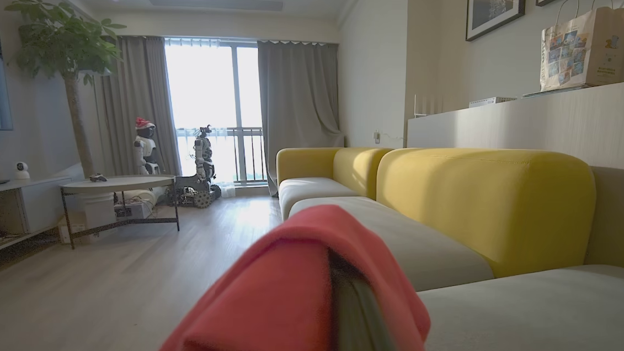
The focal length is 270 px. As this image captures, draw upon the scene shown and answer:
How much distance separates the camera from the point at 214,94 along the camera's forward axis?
369.4cm

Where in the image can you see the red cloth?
(299, 299)

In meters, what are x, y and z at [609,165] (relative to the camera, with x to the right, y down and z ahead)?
(0.866, -0.030, 0.748)

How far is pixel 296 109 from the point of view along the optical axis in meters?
3.634

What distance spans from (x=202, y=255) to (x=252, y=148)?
2.243 meters

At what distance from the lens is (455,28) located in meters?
1.847

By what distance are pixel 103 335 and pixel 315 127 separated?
3.033 meters

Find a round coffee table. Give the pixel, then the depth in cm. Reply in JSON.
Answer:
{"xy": [117, 185], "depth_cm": 200.2}

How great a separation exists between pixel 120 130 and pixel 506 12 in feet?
12.690

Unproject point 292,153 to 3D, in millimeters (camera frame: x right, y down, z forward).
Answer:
(-208, -234, 2946)

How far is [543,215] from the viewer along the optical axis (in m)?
0.728

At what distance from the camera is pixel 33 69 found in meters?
2.303

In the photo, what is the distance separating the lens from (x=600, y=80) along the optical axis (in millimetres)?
874

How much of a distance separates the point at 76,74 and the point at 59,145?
0.676 meters

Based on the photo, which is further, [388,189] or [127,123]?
[127,123]

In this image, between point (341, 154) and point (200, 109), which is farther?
point (200, 109)

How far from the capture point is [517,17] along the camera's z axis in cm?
138.2

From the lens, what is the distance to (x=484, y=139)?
1238 millimetres

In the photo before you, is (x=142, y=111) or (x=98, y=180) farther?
(x=142, y=111)
